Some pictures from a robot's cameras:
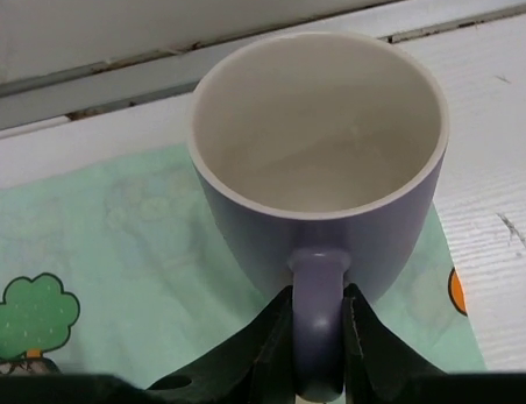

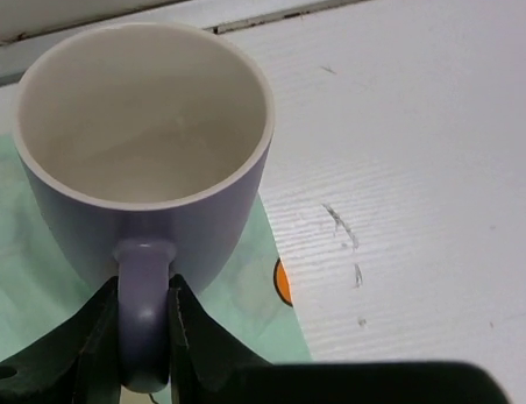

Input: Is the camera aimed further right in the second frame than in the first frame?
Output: yes
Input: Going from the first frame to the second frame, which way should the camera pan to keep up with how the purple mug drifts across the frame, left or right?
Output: left
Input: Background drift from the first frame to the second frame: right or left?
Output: left
